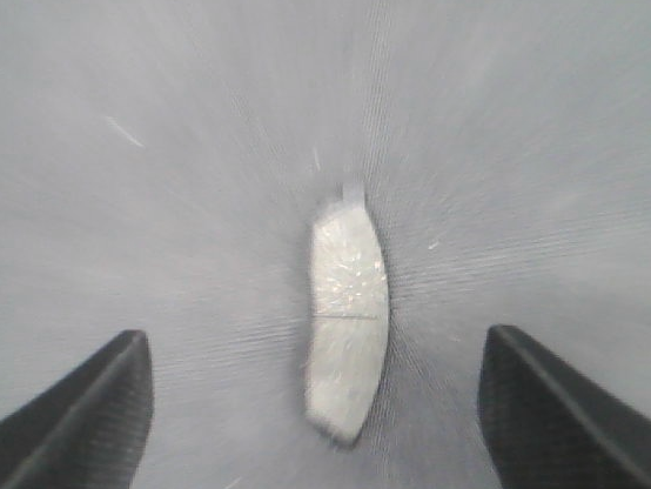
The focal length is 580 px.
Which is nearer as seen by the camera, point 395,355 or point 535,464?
point 535,464

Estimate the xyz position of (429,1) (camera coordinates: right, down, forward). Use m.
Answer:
(0.048, -0.113, 0.268)

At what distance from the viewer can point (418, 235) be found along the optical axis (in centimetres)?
27.5

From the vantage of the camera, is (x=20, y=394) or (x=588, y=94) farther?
(x=20, y=394)

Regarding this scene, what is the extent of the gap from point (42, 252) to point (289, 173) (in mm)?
128

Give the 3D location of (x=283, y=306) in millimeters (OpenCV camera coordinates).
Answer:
(-20, 30, 281)

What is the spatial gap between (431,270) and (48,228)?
0.188 m

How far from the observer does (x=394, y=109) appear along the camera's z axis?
27.2cm

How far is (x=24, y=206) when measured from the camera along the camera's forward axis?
287mm

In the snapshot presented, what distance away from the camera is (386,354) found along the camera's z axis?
0.279 m

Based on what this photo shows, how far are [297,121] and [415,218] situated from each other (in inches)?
2.85

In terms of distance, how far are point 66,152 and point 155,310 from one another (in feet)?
0.294

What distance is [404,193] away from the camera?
27.4cm

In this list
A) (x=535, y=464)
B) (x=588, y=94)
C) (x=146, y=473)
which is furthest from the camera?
(x=146, y=473)

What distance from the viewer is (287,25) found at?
27.3cm

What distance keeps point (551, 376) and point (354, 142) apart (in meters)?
0.192

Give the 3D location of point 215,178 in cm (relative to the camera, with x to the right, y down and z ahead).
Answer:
(-5.3, -3.2, 28.0)

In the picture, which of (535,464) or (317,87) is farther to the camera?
(317,87)

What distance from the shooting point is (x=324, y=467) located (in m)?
0.284

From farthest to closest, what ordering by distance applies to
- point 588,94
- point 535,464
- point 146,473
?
point 146,473 → point 588,94 → point 535,464

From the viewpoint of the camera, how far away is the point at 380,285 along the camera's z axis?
0.268m

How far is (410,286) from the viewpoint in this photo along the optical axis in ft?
0.907

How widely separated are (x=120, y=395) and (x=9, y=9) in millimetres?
258
